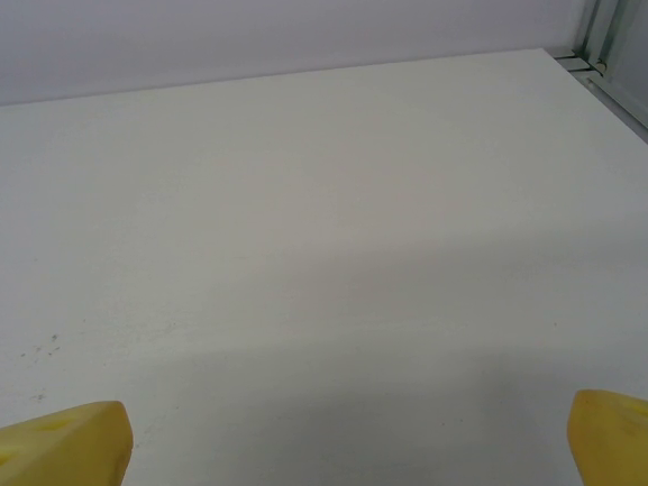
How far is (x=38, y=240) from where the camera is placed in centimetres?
24.9

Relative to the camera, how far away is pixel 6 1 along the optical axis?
37.3 cm

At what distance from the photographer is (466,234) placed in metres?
0.22

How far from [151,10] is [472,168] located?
29.7 centimetres

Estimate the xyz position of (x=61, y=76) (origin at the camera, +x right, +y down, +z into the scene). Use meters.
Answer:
(-0.244, -0.154, 0.413)

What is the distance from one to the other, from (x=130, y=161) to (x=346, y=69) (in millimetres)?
190

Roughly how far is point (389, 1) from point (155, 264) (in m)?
0.27

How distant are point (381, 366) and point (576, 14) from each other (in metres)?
0.34

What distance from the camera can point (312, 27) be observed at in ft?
1.20

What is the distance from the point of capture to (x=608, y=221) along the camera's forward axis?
0.22 metres

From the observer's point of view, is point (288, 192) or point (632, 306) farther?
point (288, 192)

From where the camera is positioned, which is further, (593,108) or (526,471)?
(593,108)

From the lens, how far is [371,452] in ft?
0.50

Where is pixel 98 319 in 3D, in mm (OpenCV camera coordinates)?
(-105, 35, 206)

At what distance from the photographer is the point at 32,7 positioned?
37.4 cm

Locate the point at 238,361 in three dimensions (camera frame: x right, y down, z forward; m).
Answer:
(-0.035, 0.050, 0.183)

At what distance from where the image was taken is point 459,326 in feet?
0.61

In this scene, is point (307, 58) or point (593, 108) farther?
point (307, 58)

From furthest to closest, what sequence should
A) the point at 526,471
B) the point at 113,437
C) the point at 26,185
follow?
the point at 26,185
the point at 526,471
the point at 113,437

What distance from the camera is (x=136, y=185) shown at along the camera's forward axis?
278 millimetres

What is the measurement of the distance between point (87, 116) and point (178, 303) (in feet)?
0.74

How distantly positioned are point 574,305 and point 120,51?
0.41 meters

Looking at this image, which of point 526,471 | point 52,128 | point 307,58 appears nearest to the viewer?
point 526,471
